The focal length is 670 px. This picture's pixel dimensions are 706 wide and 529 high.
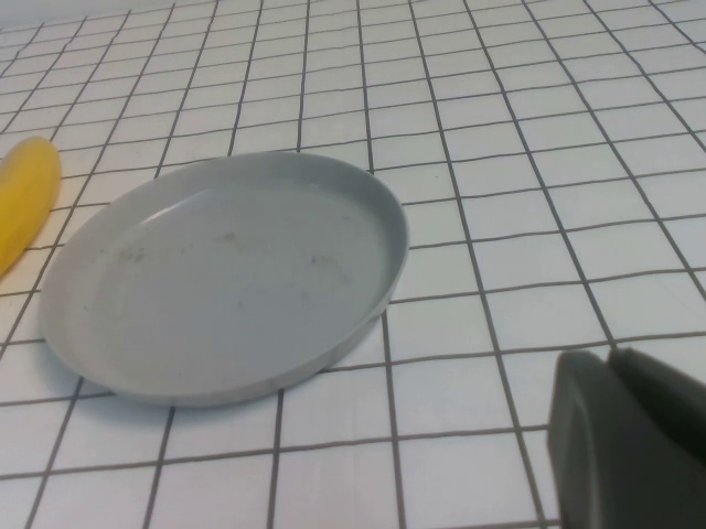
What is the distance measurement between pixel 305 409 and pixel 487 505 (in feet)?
0.282

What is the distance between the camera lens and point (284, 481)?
264 millimetres

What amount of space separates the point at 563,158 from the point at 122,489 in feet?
0.983

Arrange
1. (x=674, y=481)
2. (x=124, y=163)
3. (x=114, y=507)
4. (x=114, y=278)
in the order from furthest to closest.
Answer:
1. (x=124, y=163)
2. (x=114, y=278)
3. (x=114, y=507)
4. (x=674, y=481)

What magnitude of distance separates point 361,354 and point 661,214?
179 mm

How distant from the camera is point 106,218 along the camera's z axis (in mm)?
390

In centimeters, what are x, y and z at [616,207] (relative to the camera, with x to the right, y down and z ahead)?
(14.3, -3.8, 36.3)

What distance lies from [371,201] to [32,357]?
0.638 feet

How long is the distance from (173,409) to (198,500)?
50 mm

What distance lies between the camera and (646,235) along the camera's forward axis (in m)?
0.343

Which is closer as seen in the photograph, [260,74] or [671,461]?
[671,461]

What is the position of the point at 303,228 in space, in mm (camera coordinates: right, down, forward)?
(-27, -29, 381)

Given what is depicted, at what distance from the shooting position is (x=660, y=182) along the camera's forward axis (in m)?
0.374

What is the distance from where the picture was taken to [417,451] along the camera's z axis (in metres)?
0.265

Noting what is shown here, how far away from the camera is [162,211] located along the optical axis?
41.1cm

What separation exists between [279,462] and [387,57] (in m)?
0.367

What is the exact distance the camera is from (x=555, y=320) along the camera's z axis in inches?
12.11

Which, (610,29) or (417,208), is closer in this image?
(417,208)

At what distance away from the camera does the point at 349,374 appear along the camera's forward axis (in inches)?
11.79

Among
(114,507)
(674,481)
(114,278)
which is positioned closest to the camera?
(674,481)

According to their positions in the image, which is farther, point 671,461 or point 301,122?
point 301,122

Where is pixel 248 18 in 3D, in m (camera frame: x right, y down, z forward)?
(-0.097, -0.249, 0.641)

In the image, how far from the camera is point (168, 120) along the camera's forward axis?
50.8 centimetres
